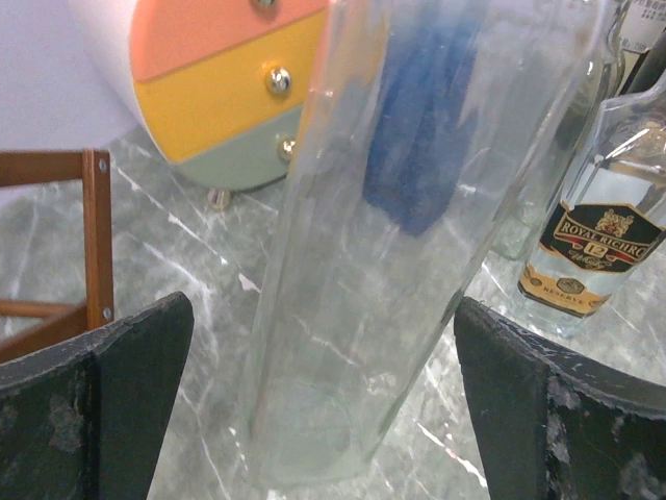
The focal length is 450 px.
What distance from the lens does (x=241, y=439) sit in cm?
34.8

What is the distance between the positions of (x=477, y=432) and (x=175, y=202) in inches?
17.38

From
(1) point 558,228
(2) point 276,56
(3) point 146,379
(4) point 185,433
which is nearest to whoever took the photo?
(3) point 146,379

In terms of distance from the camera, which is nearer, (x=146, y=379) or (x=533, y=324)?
(x=146, y=379)

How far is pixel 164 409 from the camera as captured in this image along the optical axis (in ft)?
0.41

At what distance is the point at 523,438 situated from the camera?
0.09m

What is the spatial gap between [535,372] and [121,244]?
459 millimetres

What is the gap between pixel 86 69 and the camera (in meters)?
0.50

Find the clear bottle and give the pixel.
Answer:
(389, 239)

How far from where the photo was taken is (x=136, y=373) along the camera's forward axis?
107mm

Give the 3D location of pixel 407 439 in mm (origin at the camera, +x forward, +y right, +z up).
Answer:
(343, 57, -145)

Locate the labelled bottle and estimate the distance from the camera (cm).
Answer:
(617,209), 26.1 cm

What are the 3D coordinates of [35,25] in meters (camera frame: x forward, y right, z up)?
(0.444, -0.293, 0.221)

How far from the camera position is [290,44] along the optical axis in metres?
0.38

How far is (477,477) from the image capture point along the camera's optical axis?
1.065ft

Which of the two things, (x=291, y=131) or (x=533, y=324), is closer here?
(x=533, y=324)

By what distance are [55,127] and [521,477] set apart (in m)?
0.57

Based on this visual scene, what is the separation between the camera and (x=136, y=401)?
0.353ft

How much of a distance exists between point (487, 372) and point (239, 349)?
0.31m
